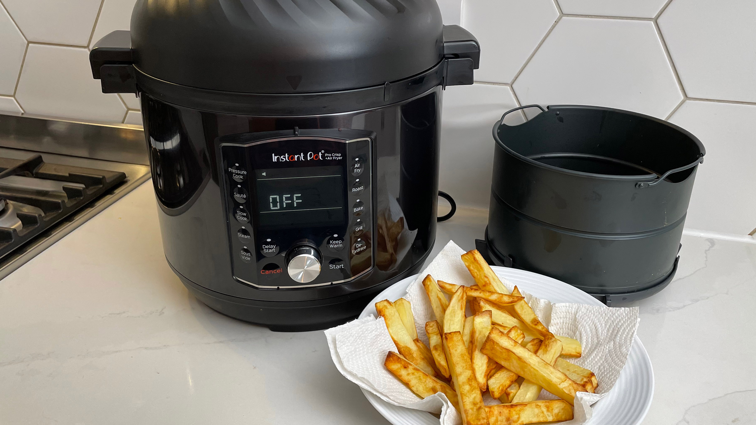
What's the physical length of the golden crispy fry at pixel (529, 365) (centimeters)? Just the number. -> 9.1
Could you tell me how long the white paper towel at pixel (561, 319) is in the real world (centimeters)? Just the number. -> 28.6
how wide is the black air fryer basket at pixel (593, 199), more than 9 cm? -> Yes.
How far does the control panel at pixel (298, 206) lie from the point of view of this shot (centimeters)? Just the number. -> 69.3
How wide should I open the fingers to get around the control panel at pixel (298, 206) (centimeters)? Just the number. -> 14.8
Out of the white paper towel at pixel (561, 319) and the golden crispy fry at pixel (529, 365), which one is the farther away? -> white paper towel
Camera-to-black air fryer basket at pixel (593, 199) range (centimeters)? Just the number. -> 74.5
